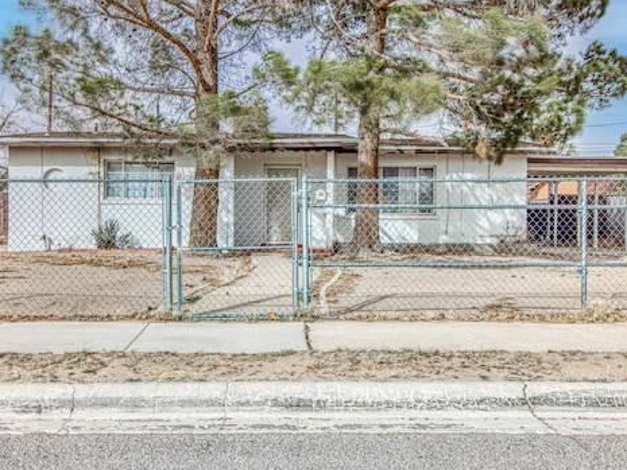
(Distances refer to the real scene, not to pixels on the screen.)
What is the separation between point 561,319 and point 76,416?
225 inches

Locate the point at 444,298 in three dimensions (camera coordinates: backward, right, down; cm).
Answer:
(-944, 196, 95)

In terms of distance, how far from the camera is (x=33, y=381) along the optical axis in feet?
15.6

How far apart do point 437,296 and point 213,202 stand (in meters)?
7.92

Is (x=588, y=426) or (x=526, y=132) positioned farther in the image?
(x=526, y=132)

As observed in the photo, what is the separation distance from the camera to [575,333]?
6833 millimetres

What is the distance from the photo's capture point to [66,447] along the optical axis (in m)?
3.83

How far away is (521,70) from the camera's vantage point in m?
11.7

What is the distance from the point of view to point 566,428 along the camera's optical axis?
4.33 m

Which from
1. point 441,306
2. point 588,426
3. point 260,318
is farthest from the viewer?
point 441,306

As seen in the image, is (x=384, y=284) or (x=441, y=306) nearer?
(x=441, y=306)

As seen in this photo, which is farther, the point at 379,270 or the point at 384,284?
the point at 379,270

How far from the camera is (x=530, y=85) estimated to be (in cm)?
1190

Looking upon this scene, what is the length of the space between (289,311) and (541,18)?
7.78 meters

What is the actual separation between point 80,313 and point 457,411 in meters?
5.12

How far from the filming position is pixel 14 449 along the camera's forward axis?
3787 millimetres

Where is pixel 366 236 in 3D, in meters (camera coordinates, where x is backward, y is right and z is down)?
(-15.74, 1.32, 0.03)

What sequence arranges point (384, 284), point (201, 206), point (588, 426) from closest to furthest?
1. point (588, 426)
2. point (384, 284)
3. point (201, 206)

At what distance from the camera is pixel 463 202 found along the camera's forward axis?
19.3m

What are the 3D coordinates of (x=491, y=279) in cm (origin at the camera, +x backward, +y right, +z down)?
(-1214, 341, 85)

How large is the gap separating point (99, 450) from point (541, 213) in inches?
843

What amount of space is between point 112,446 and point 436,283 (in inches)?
324

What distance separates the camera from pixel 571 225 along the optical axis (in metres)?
21.9
